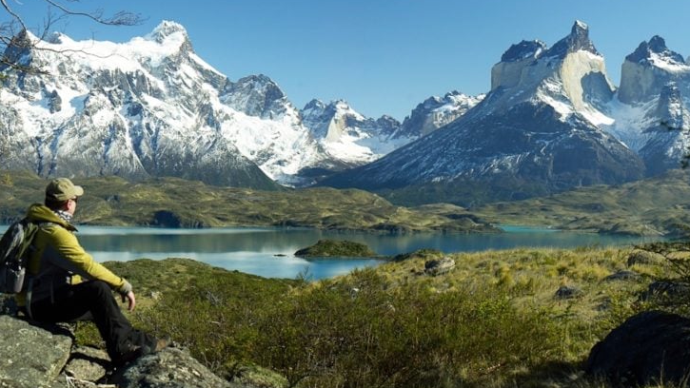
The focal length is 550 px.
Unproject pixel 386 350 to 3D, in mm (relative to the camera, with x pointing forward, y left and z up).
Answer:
(11009, -814, -3088)

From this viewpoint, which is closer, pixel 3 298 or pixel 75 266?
pixel 75 266

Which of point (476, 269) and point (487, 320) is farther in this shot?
point (476, 269)

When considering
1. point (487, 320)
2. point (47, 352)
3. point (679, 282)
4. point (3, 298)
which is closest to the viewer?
point (47, 352)

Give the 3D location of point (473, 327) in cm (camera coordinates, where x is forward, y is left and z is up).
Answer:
(1170, -266, -278)

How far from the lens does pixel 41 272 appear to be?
23.9 ft

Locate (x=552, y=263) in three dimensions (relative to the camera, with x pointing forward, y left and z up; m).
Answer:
(24.87, -9.11, -3.07)

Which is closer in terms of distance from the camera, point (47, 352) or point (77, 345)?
point (47, 352)

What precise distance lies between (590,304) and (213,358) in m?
11.5

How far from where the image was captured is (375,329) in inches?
440

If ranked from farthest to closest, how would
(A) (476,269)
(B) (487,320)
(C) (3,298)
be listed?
(A) (476,269), (C) (3,298), (B) (487,320)

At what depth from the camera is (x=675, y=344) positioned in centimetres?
928

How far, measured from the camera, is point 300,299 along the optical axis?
40.0 ft

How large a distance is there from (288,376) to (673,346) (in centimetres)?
658

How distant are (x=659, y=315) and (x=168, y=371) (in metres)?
8.69

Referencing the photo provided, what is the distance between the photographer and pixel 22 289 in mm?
7184

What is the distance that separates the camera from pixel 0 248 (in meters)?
6.96

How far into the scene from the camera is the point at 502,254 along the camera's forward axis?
101 feet

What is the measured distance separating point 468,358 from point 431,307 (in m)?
1.45

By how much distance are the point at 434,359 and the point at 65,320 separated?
23.2 feet

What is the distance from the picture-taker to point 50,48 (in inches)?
357

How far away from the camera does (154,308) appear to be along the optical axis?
1409 cm

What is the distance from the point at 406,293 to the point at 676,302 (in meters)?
5.88
